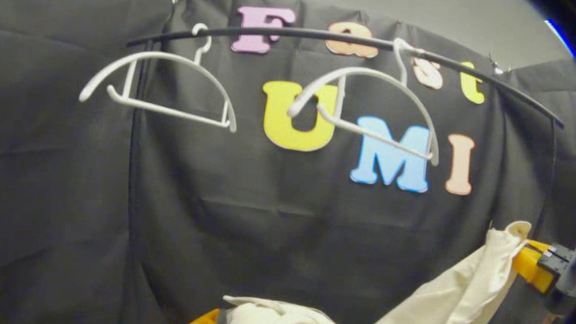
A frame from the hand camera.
In this image, the depth of the surface at (77, 42) is roughly 51.0 centimeters.
In this image, the depth of the surface at (282, 90) is roughly 97.2 centimeters.
Of the two, the surface at (238, 240) and the surface at (102, 174), the farther is the surface at (238, 240).
In this image, the depth of the surface at (130, 322) is roughly 71.5 centimeters.
A straight line from the surface at (130, 322) to the surface at (282, 90) would be 129.3 centimeters long.
